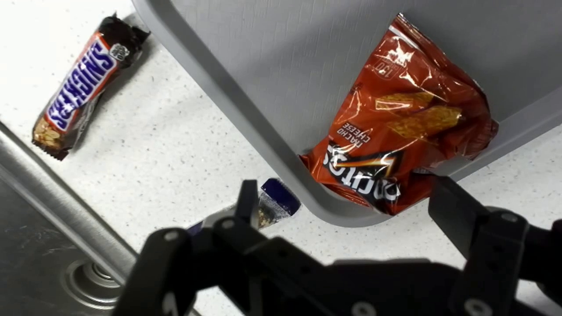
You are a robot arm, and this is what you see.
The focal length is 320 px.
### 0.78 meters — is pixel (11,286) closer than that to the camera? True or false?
true

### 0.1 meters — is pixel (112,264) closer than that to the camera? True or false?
false

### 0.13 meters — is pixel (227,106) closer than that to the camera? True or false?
false

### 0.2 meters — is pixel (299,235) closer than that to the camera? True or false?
false

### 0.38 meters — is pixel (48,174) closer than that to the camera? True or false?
true

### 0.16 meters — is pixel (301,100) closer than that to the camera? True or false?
false

